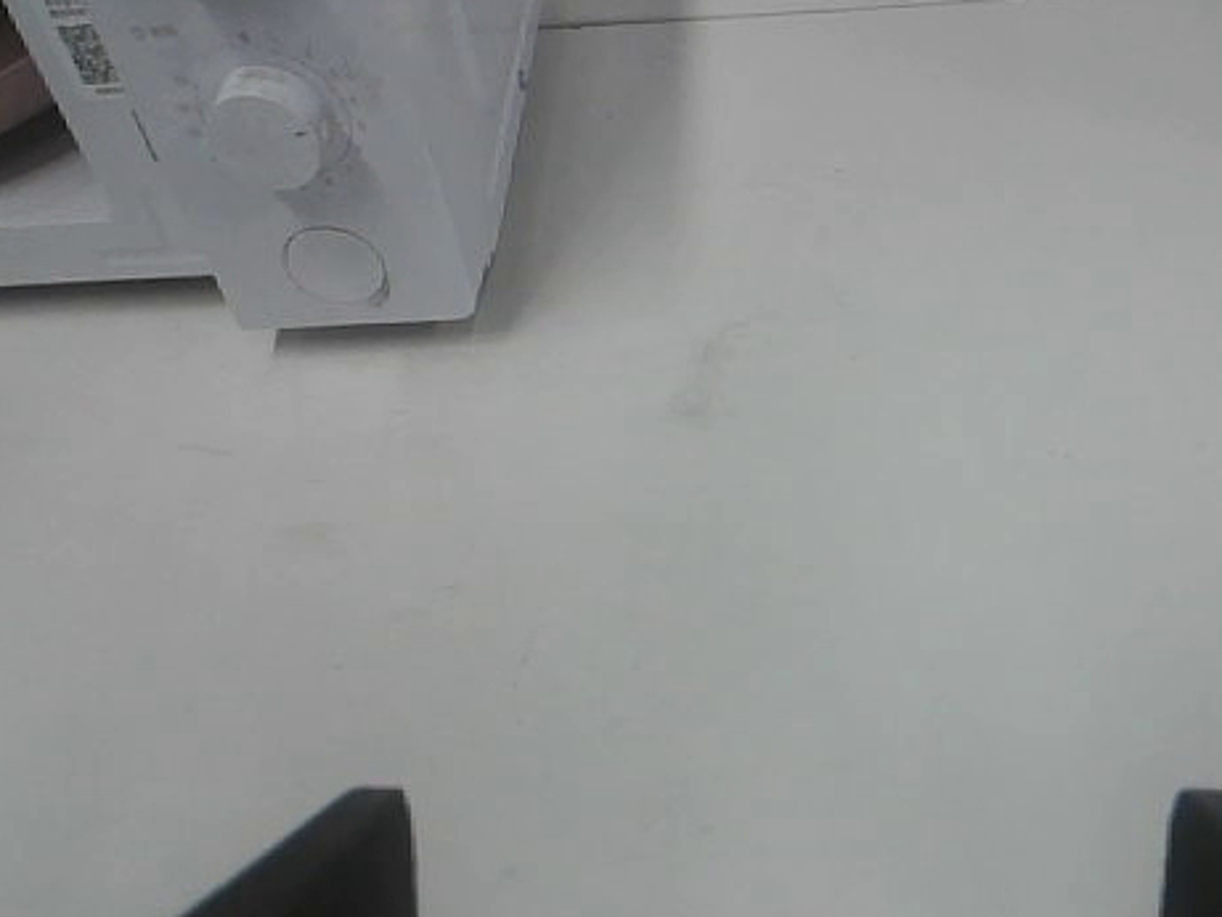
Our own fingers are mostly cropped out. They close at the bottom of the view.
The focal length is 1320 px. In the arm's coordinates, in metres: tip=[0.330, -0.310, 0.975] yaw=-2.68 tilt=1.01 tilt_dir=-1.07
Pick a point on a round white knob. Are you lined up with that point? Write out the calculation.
Round white knob: pixel (277, 133)
Where the gripper would land if lowered vertically: below the picture
Gap right in the picture ≈ -0.171 m
Gap up in the picture ≈ 0.319 m
Picture right, in the arm's axes = (cos(yaw), sin(yaw)) = (cos(-2.68), sin(-2.68)) = (-0.895, -0.445)
Picture up, in the arm's axes = (-sin(yaw), cos(yaw)) = (0.445, -0.895)
Move = gap right · picture right + gap up · picture up = -0.171 · (-0.895, -0.445) + 0.319 · (0.445, -0.895) = (0.295, -0.209) m
New position = tip + move = (0.330, -0.310) + (0.295, -0.209) = (0.625, -0.519) m
Distance to move = √(0.295² + (-0.209)²) = 0.362 m
Lined up (within 0.02 m)? 0.362 ≥ 0.02, so no
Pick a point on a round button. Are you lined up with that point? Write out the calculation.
Round button: pixel (335, 266)
Where the gripper would land if lowered vertically: below the picture
Gap right in the picture ≈ -0.176 m
Gap up in the picture ≈ 0.331 m
Picture right, in the arm's axes = (cos(yaw), sin(yaw)) = (cos(-2.68), sin(-2.68)) = (-0.895, -0.445)
Picture up, in the arm's axes = (-sin(yaw), cos(yaw)) = (0.445, -0.895)
Move = gap right · picture right + gap up · picture up = -0.176 · (-0.895, -0.445) + 0.331 · (0.445, -0.895) = (0.305, -0.218) m
New position = tip + move = (0.330, -0.310) + (0.305, -0.218) = (0.635, -0.528) m
Distance to move = √(0.305² + (-0.218)²) = 0.375 m
Lined up (within 0.02 m)? 0.375 ≥ 0.02, so no
